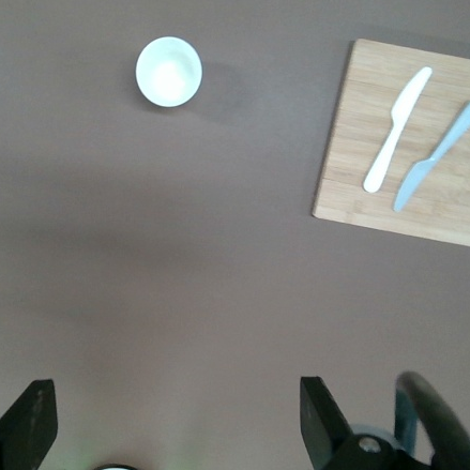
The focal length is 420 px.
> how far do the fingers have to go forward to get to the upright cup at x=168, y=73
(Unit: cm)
around 38.9 cm
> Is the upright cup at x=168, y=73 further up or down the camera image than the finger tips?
up
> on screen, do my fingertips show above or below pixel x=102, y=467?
above
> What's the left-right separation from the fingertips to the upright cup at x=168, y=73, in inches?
left 1.2 in
